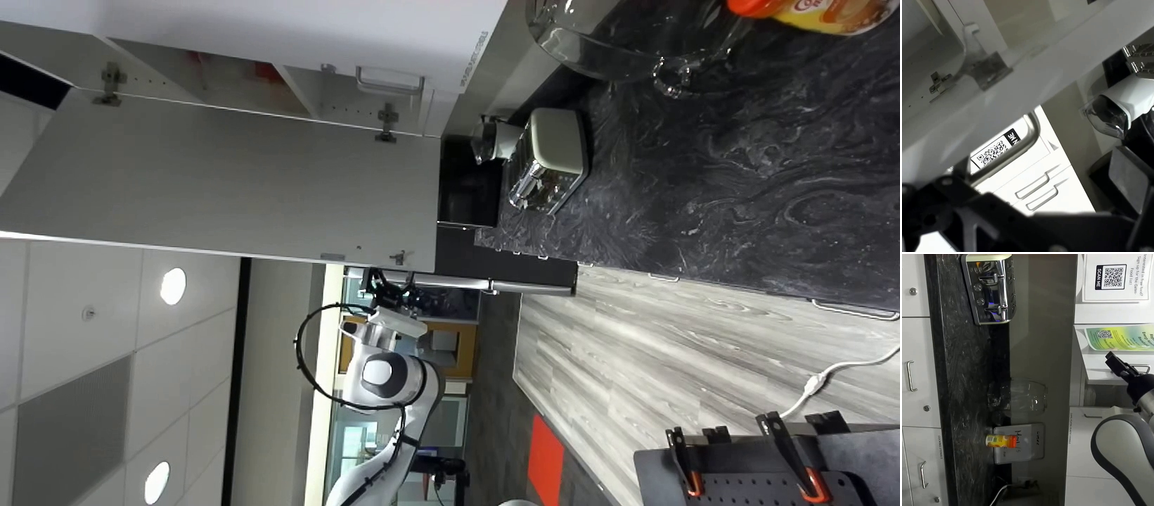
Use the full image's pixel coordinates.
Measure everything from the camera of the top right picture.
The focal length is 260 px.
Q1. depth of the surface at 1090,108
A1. 1.127 m, roughly.

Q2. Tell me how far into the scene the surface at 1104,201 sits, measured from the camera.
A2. Around 1.580 m.

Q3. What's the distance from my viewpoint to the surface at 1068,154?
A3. Its depth is about 1.342 m.

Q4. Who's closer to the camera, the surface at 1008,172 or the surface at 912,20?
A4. The surface at 912,20, by the look of it.

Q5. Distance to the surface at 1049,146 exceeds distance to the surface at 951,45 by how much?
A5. By about 0.100 m.

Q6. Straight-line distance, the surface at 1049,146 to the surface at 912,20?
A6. I'd say 0.432 m.

